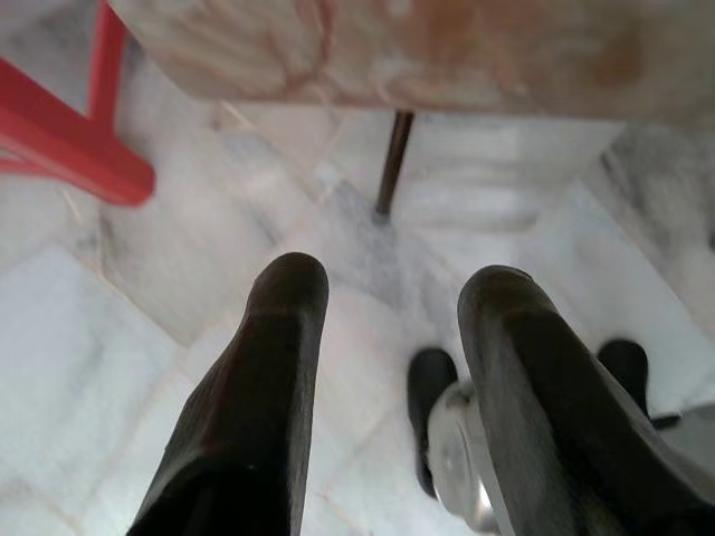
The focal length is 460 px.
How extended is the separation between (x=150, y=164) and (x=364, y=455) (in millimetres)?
531

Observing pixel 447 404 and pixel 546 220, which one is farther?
pixel 546 220

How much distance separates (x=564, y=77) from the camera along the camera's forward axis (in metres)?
0.348

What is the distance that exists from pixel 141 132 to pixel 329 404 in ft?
1.634

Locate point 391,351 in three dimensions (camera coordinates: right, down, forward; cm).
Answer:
(4.7, 12.1, 64.4)

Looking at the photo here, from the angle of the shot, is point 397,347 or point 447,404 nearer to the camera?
point 447,404

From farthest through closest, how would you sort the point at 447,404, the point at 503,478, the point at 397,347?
1. the point at 397,347
2. the point at 447,404
3. the point at 503,478

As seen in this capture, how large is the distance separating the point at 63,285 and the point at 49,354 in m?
0.104

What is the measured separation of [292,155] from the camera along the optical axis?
2.228 feet

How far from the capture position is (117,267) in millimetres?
674

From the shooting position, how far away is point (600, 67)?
0.332 metres

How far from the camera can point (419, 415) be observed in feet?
1.970

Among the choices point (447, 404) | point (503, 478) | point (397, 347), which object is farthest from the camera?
point (397, 347)

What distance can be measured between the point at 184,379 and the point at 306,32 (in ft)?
1.687

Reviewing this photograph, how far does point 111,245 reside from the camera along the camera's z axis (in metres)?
0.678

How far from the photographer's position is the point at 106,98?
573mm

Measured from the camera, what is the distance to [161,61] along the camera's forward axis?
36.6 centimetres

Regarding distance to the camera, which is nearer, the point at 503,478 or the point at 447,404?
the point at 503,478

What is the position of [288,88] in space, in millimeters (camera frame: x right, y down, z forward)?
(-61, -154, 394)

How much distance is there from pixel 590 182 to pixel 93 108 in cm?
67.9

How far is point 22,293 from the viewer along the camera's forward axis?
2.230ft

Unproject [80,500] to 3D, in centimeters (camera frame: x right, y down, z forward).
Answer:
(-39.7, 33.8, 64.8)

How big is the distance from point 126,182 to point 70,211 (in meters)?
0.140
